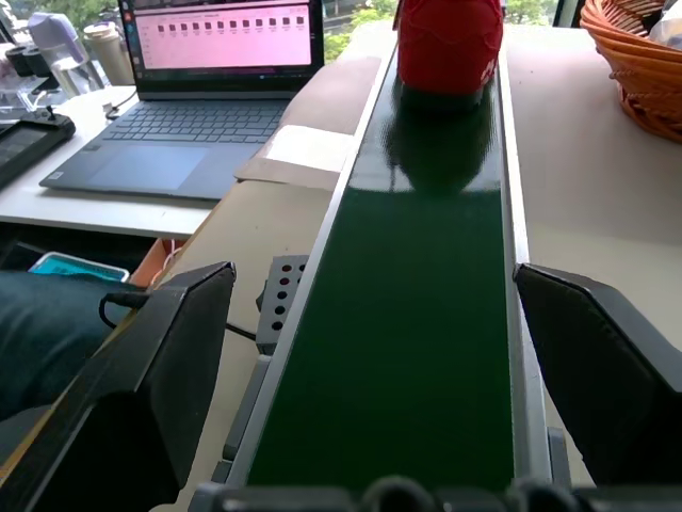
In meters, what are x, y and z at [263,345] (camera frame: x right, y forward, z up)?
(-0.032, 0.175, -0.037)

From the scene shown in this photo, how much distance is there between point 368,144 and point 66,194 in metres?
0.499

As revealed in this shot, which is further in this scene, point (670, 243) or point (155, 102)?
point (155, 102)

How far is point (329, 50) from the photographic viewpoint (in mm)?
673

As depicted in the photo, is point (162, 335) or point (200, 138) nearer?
point (162, 335)

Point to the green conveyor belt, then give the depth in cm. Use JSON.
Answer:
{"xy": [421, 321], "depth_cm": 13.4}

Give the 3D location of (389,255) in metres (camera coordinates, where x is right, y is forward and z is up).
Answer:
(0.018, 0.151, 0.000)

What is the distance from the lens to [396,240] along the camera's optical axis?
15.7 centimetres

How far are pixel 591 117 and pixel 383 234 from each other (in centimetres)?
31.3

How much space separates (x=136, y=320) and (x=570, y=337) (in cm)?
7.8

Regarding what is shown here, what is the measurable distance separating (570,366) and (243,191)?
0.982 ft

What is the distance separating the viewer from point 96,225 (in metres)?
0.490

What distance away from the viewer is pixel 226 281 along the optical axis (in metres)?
0.098

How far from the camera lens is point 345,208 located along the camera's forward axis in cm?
17.5

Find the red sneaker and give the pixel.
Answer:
[451, 40]

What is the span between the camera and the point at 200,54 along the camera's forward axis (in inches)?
26.04

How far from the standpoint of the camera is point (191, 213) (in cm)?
47.9

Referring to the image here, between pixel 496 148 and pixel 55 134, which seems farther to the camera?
pixel 55 134

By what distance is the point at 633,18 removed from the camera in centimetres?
42.0
